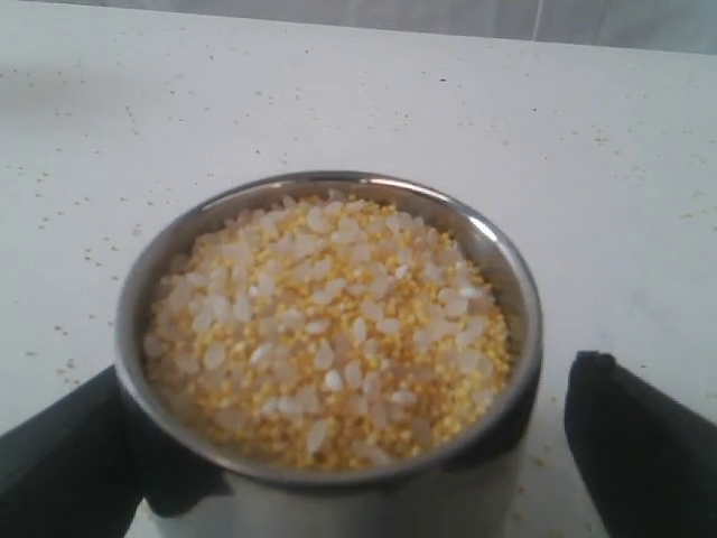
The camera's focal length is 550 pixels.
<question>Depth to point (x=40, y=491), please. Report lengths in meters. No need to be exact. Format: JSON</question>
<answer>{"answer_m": 0.08}</answer>
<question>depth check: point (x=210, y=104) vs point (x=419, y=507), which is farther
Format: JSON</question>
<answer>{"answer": "point (x=210, y=104)"}</answer>
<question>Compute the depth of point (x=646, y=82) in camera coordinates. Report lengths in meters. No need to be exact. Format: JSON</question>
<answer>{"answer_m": 0.35}</answer>
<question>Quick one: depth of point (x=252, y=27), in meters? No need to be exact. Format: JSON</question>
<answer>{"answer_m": 0.41}</answer>
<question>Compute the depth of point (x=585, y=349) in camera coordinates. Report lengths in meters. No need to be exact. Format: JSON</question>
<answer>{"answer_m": 0.18}</answer>
